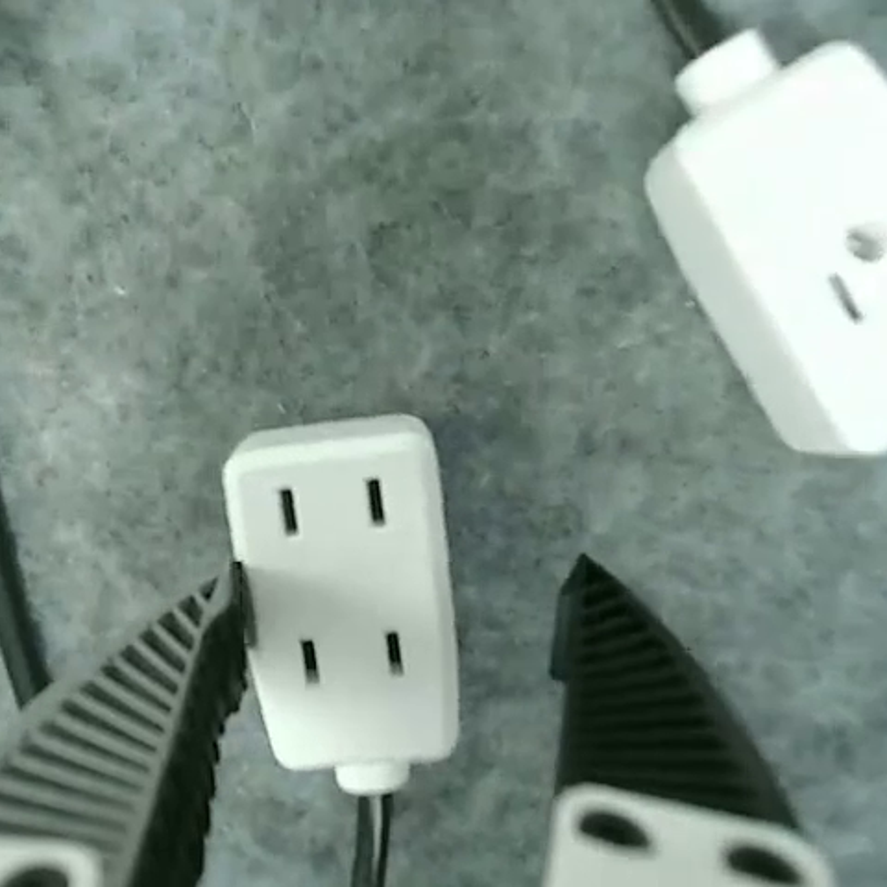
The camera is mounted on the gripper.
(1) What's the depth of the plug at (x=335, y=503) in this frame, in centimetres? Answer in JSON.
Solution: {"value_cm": 11.2}
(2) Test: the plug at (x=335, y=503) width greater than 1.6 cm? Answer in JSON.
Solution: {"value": true}
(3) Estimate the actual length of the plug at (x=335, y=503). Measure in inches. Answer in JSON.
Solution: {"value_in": 2.2}
